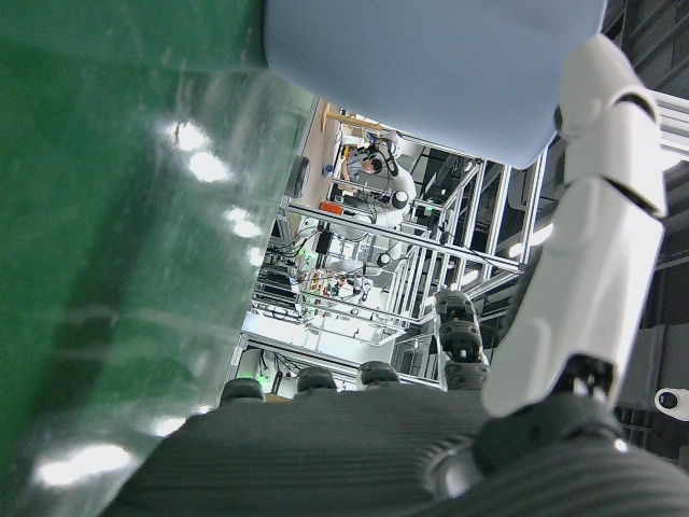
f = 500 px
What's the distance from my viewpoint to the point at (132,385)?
0.134 m
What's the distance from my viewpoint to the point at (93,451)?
0.119 m
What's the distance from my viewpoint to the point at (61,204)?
0.076 m
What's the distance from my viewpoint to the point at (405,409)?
0.095 m
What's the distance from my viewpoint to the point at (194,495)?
0.078 m
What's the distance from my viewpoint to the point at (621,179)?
0.077 m
